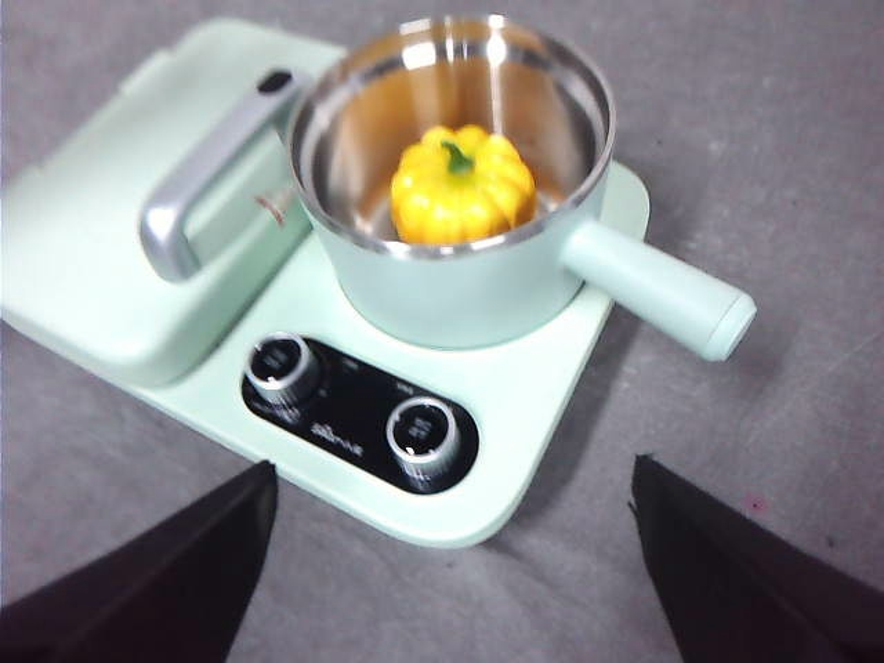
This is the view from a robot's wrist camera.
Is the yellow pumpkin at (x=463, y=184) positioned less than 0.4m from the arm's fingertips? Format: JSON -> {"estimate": true}
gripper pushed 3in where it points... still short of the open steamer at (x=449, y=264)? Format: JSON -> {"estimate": true}
